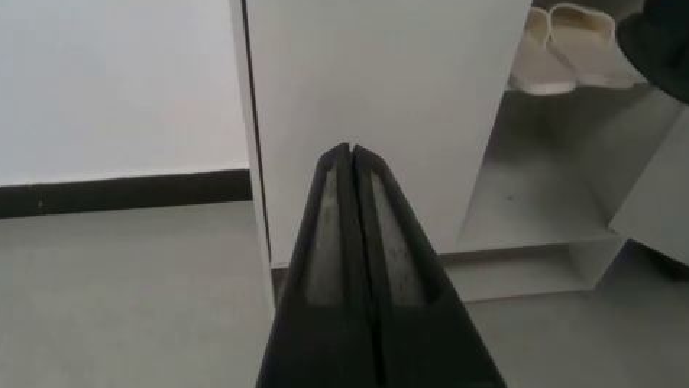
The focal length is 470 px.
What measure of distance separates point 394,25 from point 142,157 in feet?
1.832

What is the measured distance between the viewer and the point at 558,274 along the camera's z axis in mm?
787

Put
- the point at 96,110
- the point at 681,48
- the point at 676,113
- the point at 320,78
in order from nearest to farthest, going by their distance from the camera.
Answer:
1. the point at 681,48
2. the point at 320,78
3. the point at 676,113
4. the point at 96,110

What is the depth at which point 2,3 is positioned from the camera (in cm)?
59.6

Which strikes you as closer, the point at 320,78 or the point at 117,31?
the point at 320,78

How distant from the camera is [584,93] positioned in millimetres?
756

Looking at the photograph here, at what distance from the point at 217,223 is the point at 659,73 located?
0.689 metres

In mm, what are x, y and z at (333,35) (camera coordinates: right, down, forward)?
(-10, -134, 399)

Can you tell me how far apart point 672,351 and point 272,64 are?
73.2 centimetres

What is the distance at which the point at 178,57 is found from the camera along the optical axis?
2.252ft

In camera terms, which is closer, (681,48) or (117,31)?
(681,48)

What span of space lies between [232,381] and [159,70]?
46.8 centimetres

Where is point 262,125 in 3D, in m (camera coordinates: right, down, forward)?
(-0.078, -0.065, 0.443)

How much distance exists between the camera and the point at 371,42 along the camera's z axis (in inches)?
16.26

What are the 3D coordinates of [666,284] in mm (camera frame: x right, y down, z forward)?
(534, 150, 826)

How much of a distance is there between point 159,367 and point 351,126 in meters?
0.462

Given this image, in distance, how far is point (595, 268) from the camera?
769mm

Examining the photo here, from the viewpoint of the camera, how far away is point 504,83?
475 millimetres

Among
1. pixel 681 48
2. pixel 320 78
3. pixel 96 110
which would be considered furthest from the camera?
pixel 96 110

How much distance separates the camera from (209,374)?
0.668 meters

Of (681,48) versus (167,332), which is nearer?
(681,48)

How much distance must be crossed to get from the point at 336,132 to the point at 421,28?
12.6cm

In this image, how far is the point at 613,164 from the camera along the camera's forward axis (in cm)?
70.9
